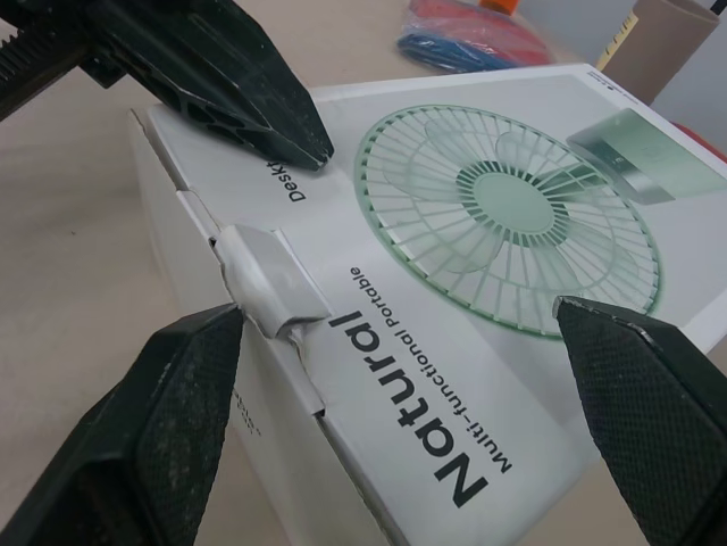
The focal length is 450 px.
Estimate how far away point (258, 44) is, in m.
0.14
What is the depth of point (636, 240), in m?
0.17
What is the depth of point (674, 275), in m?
0.16
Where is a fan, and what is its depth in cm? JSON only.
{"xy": [503, 221], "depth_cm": 15.2}
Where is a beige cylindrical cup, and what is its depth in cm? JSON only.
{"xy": [662, 33], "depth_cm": 39.1}
